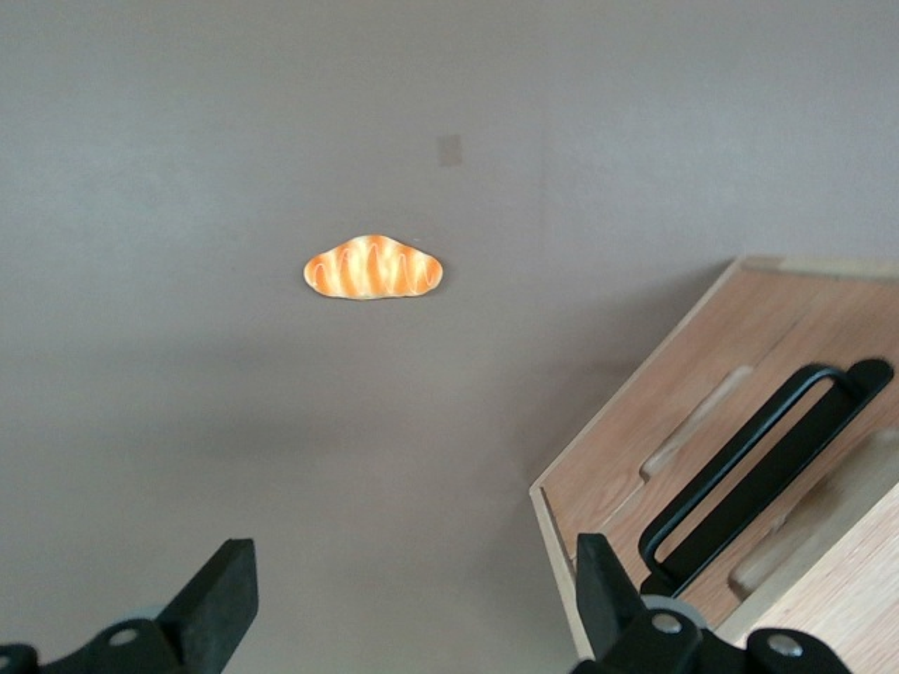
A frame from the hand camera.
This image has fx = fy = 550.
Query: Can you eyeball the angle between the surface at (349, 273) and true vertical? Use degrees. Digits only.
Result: 84
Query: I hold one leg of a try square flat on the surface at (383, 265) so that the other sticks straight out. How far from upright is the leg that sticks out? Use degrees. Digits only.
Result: 14
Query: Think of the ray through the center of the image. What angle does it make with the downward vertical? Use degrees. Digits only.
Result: 10
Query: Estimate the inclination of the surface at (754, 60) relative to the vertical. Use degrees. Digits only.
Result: 90
